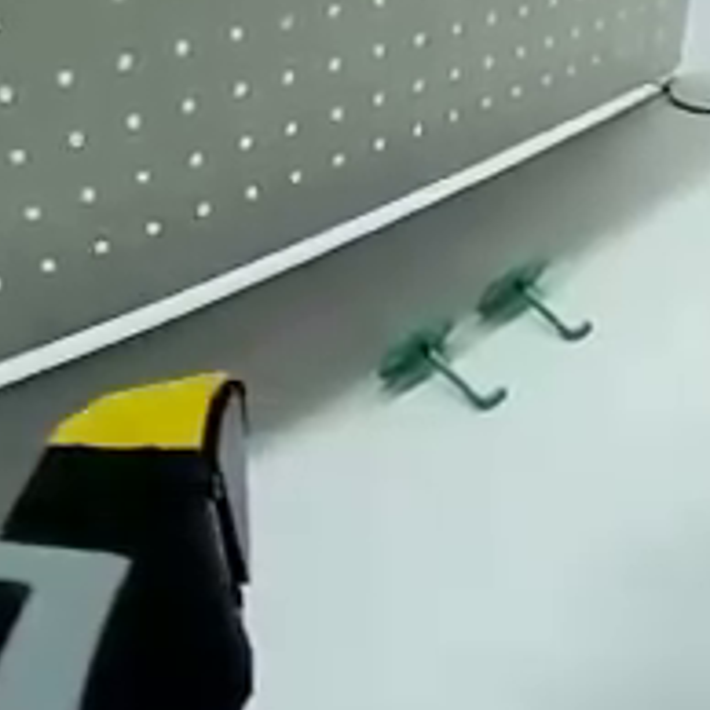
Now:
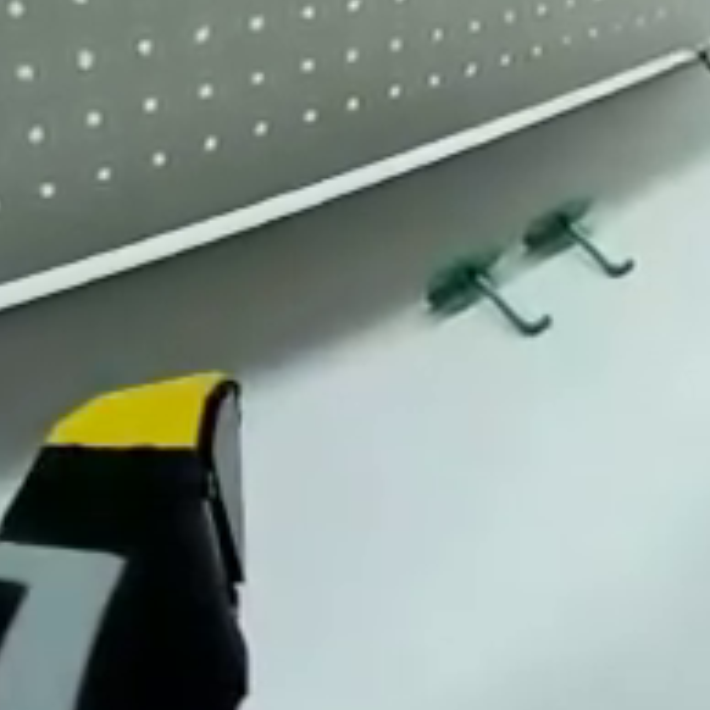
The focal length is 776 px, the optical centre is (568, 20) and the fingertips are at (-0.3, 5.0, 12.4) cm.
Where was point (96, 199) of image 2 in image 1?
[45, 289]
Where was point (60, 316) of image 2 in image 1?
[18, 405]
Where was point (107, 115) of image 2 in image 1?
[49, 206]
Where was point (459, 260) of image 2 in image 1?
[413, 333]
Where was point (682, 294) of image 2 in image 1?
[649, 345]
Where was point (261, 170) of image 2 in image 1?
[207, 249]
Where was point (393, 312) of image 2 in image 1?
[345, 392]
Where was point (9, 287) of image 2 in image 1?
out of view
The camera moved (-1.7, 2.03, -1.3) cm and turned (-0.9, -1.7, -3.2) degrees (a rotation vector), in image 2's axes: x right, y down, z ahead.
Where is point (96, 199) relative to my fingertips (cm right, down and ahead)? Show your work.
Same point in image 1: (45, 289)
Lens distortion: too large to triangulate
Depth by eye ≈ 27.3 cm
Right of the camera ≈ -19.6 cm
Down from the camera ≈ 7.4 cm
From the fingertips = (right, down, depth) - fingertips = (-19.6, 7.4, 27.3) - (-0.3, 5.0, 12.4) = (-19.3, 2.4, 14.9) cm
Between the fingers? no
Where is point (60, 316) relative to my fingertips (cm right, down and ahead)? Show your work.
Same point in image 1: (18, 405)
Lens distortion: too large to triangulate
Depth by eye ≈ 25.4 cm
Right of the camera ≈ -21.1 cm
Down from the camera ≈ 12.3 cm
From the fingertips = (right, down, depth) - fingertips = (-21.1, 12.3, 25.4) - (-0.3, 5.0, 12.4) = (-20.8, 7.3, 13.0) cm
Between the fingers? no
